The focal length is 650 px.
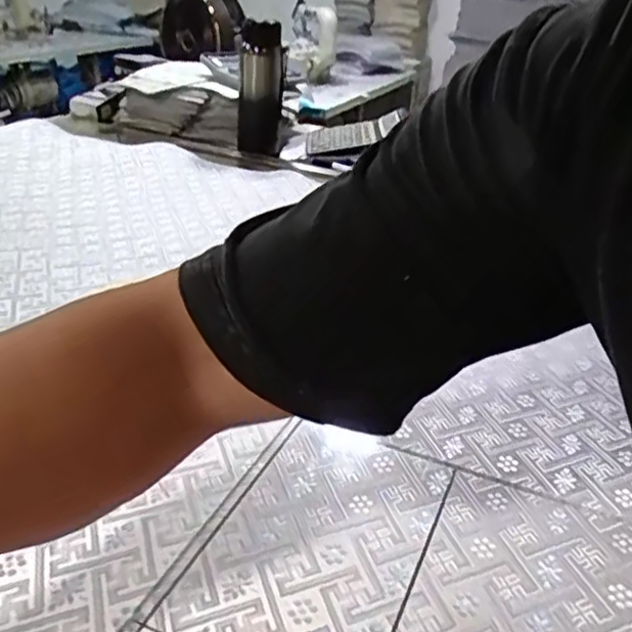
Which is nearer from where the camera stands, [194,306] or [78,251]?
[194,306]

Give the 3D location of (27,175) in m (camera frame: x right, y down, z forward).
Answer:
(-0.445, -0.217, 1.004)

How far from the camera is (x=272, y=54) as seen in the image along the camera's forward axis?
1201 millimetres

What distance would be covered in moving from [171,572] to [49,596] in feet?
0.223

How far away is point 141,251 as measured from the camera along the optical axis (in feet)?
2.589

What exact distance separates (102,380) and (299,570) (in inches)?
7.62

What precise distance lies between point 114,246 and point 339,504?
0.487 meters

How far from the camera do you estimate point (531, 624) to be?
1.230 feet

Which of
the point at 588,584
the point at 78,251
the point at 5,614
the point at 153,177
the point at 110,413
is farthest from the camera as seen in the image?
the point at 153,177

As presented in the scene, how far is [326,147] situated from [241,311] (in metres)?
1.044

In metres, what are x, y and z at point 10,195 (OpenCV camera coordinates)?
(-0.435, -0.171, 0.930)

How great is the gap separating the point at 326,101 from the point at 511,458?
8.325 feet

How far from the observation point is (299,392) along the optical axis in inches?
11.19

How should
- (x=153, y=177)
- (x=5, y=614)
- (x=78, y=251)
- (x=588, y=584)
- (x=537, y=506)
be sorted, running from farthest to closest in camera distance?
(x=153, y=177), (x=78, y=251), (x=537, y=506), (x=588, y=584), (x=5, y=614)

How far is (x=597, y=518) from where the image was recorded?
0.452 meters

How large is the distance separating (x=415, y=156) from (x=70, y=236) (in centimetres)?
65.5

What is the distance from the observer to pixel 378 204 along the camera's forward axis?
0.900ft

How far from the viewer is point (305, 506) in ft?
1.448

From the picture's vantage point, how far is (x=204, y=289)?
295 mm

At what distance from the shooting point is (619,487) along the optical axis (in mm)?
481

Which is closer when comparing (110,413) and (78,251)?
(110,413)

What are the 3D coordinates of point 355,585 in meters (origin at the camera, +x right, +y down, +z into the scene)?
(0.024, 0.161, 0.390)
